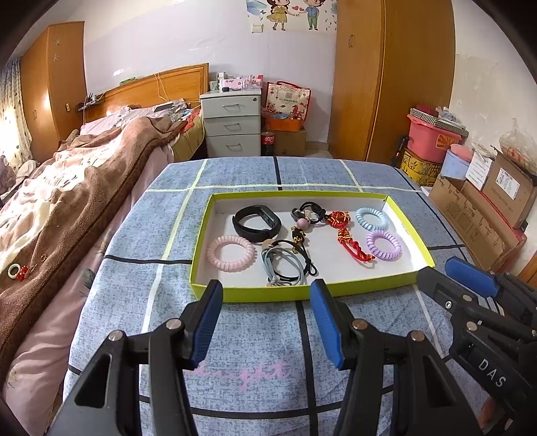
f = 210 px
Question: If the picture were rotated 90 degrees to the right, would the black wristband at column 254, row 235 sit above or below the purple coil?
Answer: above

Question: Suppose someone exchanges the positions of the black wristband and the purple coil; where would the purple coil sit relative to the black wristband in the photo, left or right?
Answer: left

